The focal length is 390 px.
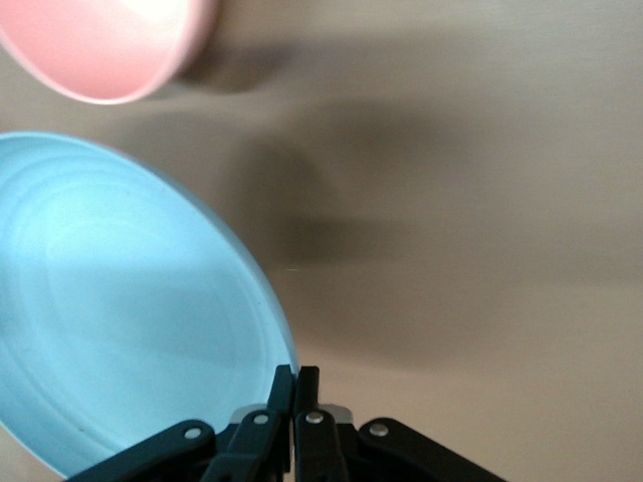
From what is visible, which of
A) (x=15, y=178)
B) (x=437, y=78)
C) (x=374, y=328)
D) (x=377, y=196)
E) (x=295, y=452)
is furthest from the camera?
(x=374, y=328)

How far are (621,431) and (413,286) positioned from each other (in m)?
0.190

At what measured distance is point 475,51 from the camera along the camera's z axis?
0.672 ft

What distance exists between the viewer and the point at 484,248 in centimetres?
25.1

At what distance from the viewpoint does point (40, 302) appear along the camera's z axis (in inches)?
8.04

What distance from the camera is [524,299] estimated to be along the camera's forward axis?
10.19 inches

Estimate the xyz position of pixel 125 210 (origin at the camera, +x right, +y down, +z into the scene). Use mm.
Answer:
(-87, -14, 170)

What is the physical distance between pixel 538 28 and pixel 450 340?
20.4 centimetres

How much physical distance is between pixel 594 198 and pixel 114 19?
0.303 metres

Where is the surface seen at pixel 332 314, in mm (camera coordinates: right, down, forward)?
(6, 57, 305)

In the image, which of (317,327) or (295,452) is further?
(317,327)

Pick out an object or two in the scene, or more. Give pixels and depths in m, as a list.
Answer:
- pink bowl (101, 45): 0.232 m
- blue plate (121, 301): 0.195 m

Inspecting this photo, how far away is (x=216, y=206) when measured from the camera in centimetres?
29.0

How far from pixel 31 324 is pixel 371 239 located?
0.205 m

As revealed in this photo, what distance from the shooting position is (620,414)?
10.97 inches

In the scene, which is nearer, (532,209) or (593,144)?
(593,144)

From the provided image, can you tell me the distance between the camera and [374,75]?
22.3cm

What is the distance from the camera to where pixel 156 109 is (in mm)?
268
